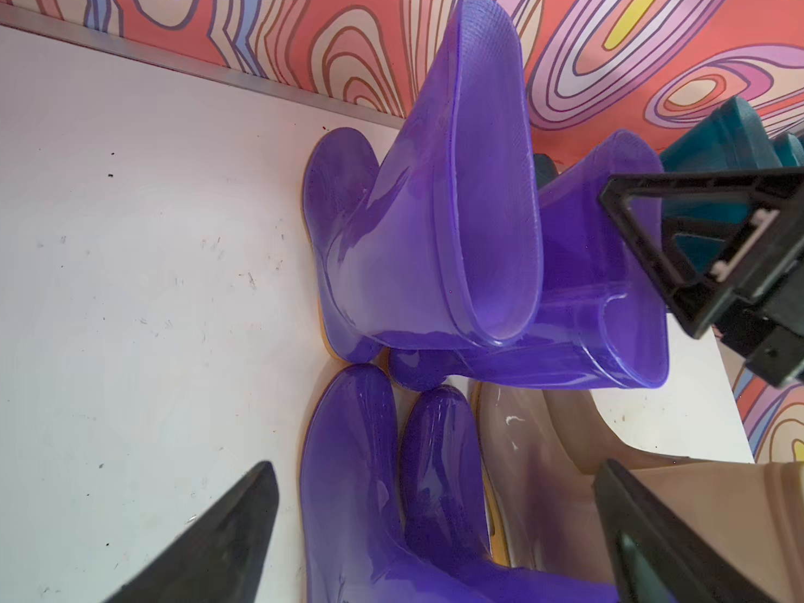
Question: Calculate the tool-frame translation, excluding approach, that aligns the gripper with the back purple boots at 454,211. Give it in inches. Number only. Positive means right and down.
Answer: 0.3, -1.8

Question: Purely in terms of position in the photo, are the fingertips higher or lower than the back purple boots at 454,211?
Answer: lower

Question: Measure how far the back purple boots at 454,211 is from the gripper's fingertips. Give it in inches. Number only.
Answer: 3.5

